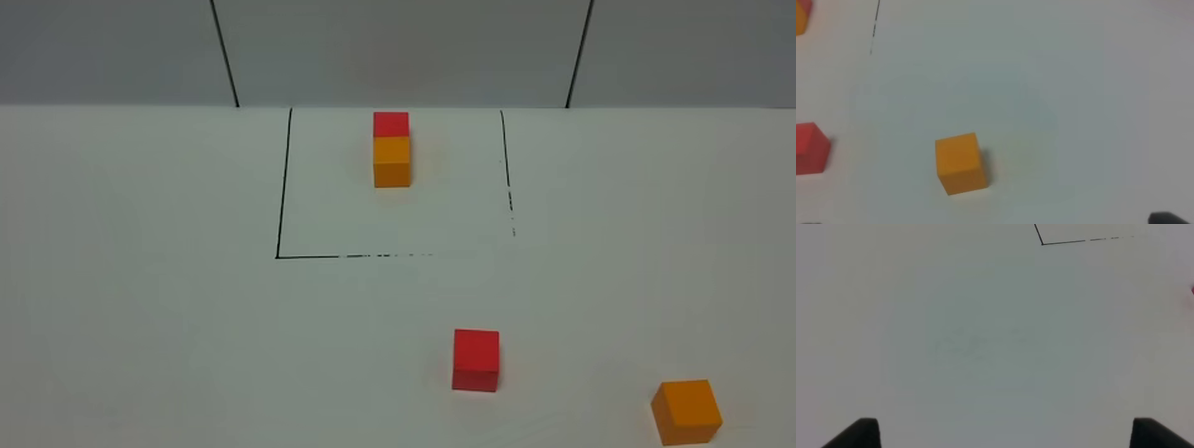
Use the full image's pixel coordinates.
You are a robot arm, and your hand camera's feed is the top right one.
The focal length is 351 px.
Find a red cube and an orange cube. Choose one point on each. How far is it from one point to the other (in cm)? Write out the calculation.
Red cube: pixel (799, 148), depth: about 39.3 cm
Orange cube: pixel (961, 162), depth: about 34.0 cm
Offset across the image: about 18.0 cm
Depth offset = 39.3 - 34.0 = 5.3 cm
Straight-line distance = sqrt(offset across the image^2 + depth offset^2) = sqrt(18.0^2 + 5.3^2) = 18.8 cm
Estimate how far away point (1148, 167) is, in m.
0.355
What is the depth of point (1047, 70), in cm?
46.1
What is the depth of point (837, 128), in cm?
45.4
